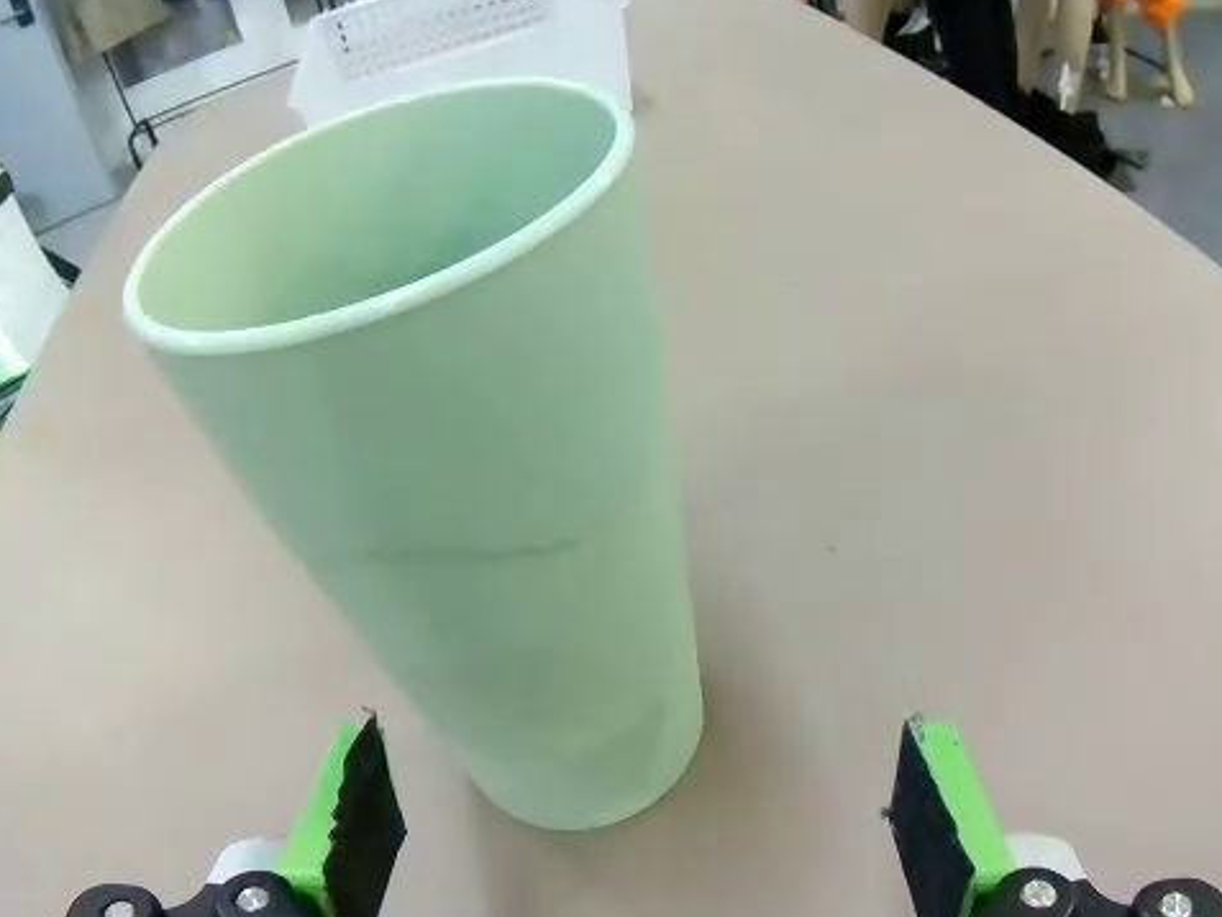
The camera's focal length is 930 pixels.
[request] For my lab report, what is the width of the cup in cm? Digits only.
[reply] 7.0
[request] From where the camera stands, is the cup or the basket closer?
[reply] cup
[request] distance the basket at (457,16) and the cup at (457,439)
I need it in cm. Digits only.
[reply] 72.2
